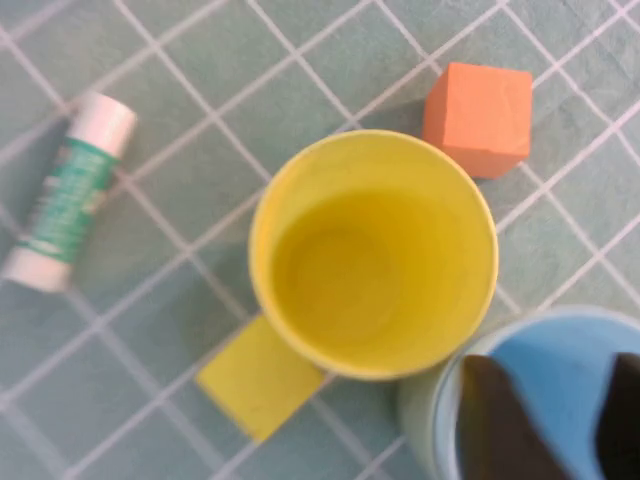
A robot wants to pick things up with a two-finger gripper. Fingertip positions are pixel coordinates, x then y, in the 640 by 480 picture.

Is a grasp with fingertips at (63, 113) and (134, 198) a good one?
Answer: Yes

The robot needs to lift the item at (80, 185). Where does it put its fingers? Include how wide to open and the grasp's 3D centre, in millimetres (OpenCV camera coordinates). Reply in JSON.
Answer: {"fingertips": [[29, 178], [127, 214]], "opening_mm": 42, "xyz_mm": [-102, -22, 256]}

